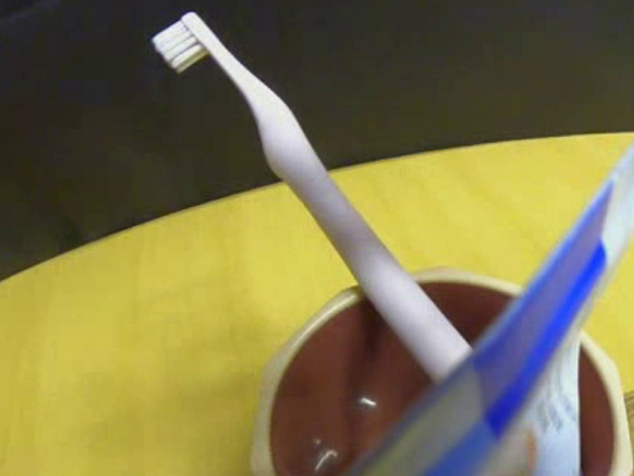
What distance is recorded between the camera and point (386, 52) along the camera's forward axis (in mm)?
319

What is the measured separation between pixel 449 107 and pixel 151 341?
29.1cm

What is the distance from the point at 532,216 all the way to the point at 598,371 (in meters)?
0.289

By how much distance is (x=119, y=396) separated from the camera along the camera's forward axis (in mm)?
272

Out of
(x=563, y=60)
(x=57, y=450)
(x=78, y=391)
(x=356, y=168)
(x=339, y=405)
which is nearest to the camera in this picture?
(x=339, y=405)

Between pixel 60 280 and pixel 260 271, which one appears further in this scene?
pixel 60 280

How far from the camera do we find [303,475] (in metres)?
0.084

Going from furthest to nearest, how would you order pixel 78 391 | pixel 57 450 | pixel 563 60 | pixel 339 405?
pixel 563 60, pixel 78 391, pixel 57 450, pixel 339 405

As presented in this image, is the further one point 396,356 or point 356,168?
point 356,168

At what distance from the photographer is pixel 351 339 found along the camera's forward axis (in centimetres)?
10.5

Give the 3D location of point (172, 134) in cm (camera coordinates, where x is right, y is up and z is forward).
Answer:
(-10.5, 8.8, 33.5)

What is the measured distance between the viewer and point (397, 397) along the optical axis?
10.7 cm

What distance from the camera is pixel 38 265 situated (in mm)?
405

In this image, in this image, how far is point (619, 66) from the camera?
347 millimetres

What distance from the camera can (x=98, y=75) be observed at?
10.92 inches

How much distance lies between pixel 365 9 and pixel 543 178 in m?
0.220

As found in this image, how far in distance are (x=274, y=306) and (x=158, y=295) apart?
9.2 cm

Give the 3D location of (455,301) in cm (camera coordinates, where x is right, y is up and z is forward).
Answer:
(3.0, -1.6, 10.4)

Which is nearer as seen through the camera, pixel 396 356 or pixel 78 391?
pixel 396 356

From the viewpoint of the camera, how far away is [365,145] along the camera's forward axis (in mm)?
392

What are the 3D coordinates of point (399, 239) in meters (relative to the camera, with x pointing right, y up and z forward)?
(0.057, -0.001, 0.339)

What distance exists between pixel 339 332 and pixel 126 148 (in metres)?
0.289

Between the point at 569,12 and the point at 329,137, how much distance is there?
0.214 meters
